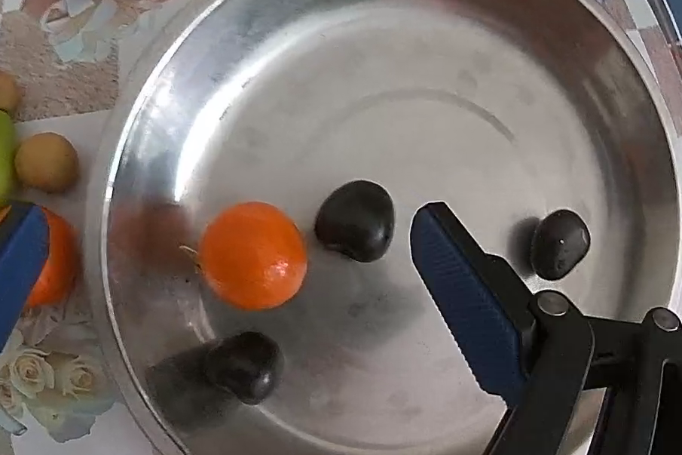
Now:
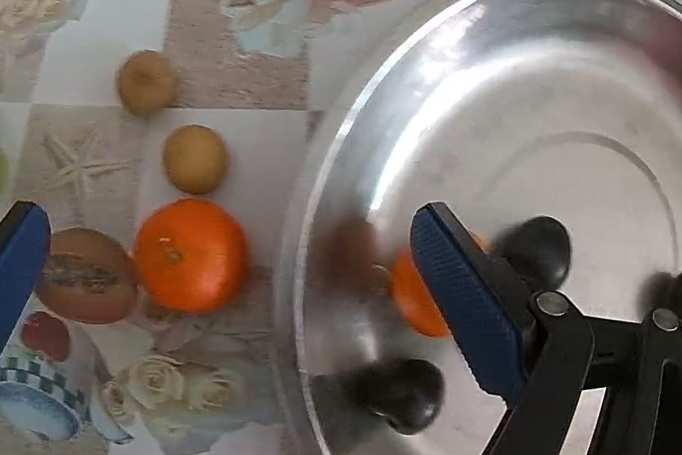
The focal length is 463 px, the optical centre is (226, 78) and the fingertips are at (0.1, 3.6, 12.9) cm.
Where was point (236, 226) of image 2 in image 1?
[64, 223]
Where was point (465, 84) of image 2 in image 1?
[264, 61]
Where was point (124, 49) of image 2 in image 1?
out of view
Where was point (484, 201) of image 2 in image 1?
[300, 173]
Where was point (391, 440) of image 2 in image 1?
[242, 411]
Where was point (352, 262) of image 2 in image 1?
[163, 246]
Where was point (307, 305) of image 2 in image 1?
[119, 289]
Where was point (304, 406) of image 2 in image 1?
[132, 383]
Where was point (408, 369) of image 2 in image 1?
[241, 341]
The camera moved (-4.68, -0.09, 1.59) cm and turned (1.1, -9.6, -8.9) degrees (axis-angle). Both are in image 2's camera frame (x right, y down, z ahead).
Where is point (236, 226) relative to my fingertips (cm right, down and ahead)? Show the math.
Match in image 1: (64, 223)
Lens distortion: too large to triangulate
Estimated depth ≈ 14.6 cm
Right of the camera = (x - centre x) * depth / focal length = (236 - 226) * 14.6 / 463 = 0.3 cm
Down from the camera = (y - centre y) * depth / focal length = (226 - 78) * 14.6 / 463 = 4.7 cm
Offset = (right, down, depth) - fingertips = (0.3, 4.7, 14.6) - (0.1, 3.6, 12.9) = (0.2, 1.1, 1.7) cm
Would closing now pinch that exact spot? maybe
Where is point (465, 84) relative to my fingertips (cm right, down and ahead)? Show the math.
Match in image 1: (264, 61)
Lens distortion: too large to triangulate
Estimated depth ≈ 16.5 cm
Right of the camera ≈ 9.4 cm
Down from the camera ≈ 0.3 cm
Offset = (right, down, depth) - fingertips = (9.4, 0.3, 16.5) - (0.1, 3.6, 12.9) = (9.3, -3.3, 3.6) cm
Would closing now pinch that exact spot? no
